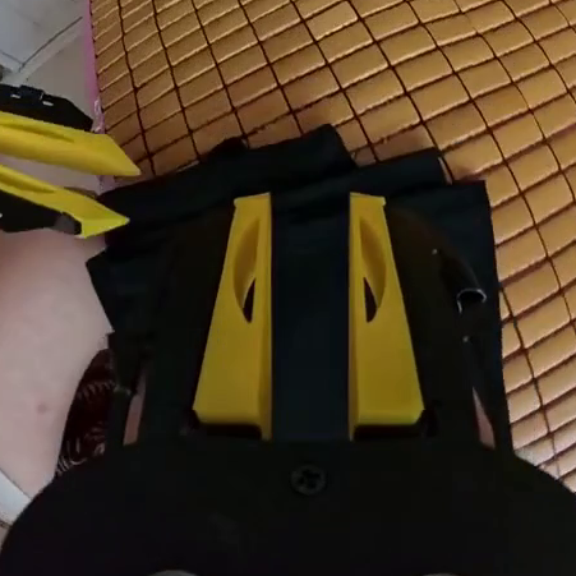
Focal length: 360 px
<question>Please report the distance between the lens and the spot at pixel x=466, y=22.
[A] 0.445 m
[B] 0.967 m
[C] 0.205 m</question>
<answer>C</answer>
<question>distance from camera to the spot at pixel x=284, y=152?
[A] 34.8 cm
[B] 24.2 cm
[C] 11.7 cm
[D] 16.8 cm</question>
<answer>B</answer>
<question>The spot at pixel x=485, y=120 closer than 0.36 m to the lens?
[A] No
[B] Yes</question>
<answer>B</answer>
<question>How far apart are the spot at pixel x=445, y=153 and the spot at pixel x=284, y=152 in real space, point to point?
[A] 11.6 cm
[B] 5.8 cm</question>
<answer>A</answer>
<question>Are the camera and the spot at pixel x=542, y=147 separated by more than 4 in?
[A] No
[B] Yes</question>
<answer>B</answer>
